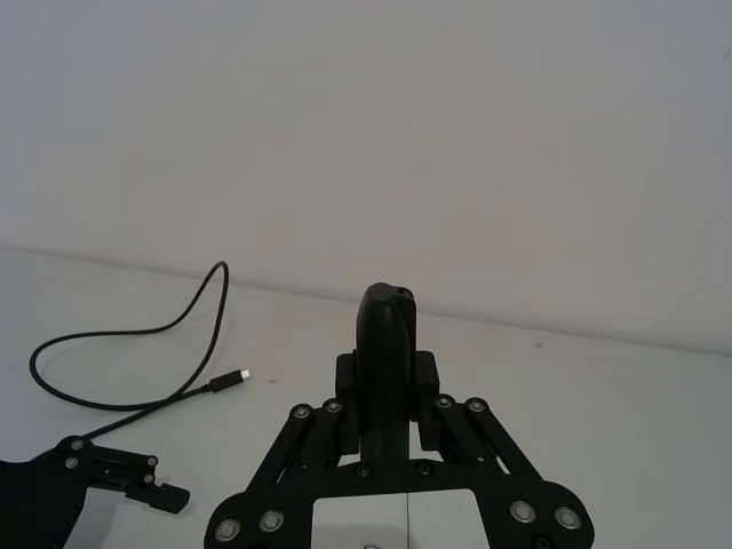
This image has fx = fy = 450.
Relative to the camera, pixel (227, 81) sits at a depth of 43cm.
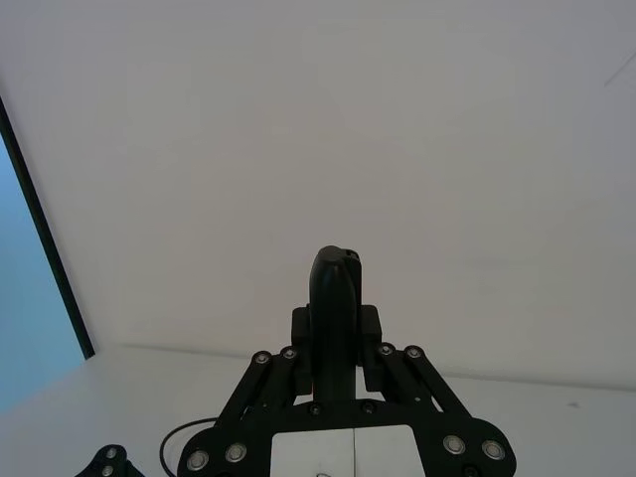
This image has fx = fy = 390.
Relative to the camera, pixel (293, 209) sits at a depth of 50cm.
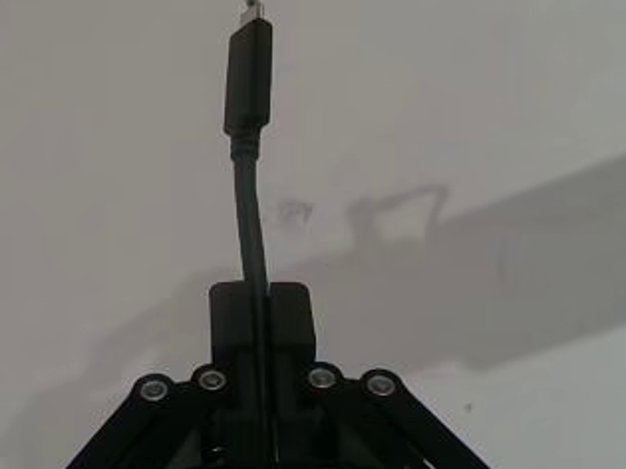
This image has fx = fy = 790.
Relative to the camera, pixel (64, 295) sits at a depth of 37cm.
